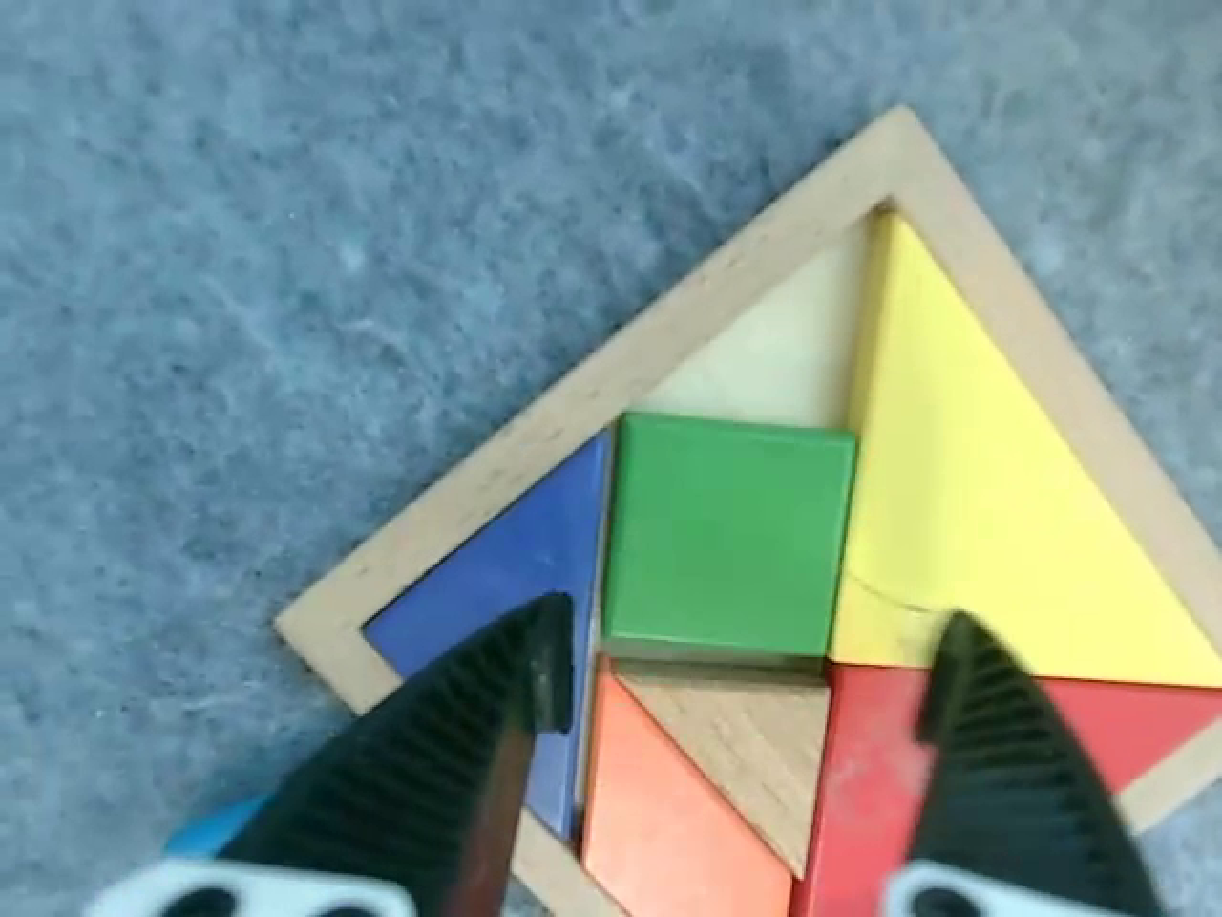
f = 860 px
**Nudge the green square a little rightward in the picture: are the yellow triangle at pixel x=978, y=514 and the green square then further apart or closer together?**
closer together

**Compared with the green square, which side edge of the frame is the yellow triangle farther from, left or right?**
left

